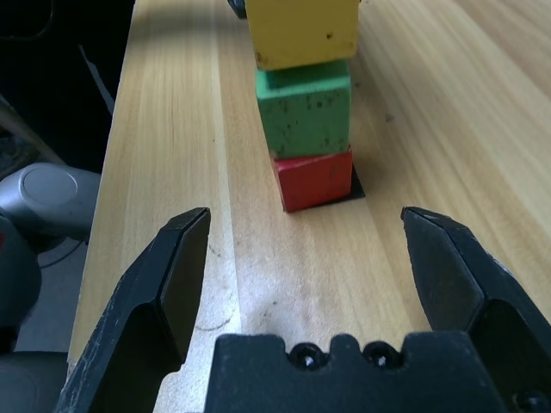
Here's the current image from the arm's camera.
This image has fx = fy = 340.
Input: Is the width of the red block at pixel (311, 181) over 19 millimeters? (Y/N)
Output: Y
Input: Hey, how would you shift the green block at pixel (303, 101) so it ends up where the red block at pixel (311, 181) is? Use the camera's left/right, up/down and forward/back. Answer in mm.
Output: right by 8 millimeters, down by 31 millimeters and forward by 39 millimeters
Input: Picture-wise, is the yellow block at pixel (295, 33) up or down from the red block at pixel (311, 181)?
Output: up
